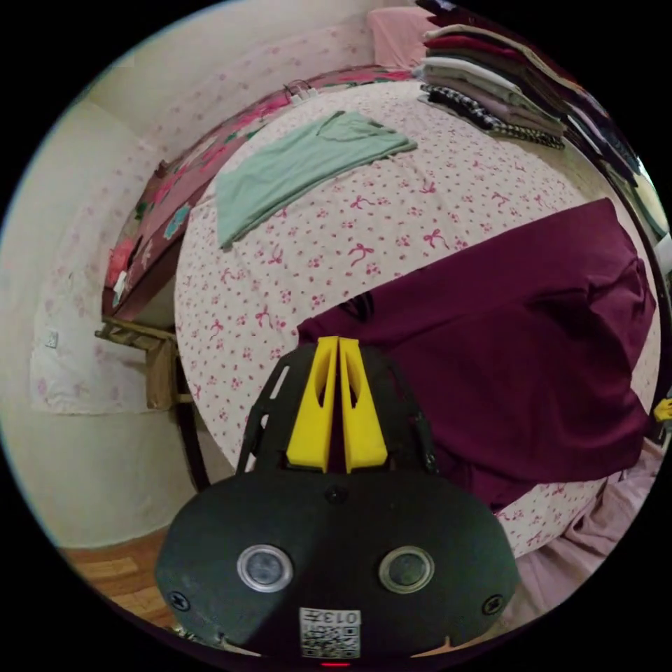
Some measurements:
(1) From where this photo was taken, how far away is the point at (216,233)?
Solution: I'd say 28.4 centimeters.
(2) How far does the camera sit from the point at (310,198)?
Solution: About 23.1 centimeters from the camera.
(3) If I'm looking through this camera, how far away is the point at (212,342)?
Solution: Maybe 24.0 centimeters.
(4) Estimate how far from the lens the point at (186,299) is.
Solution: 27.7 centimeters or so.
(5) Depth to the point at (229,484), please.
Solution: I'd say 4.4 centimeters.
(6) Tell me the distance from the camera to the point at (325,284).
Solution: 20.5 centimeters, roughly.
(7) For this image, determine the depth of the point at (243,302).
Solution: It's roughly 23.3 centimeters from the lens.
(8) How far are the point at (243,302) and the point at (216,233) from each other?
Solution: The distance is about 18.0 centimeters.
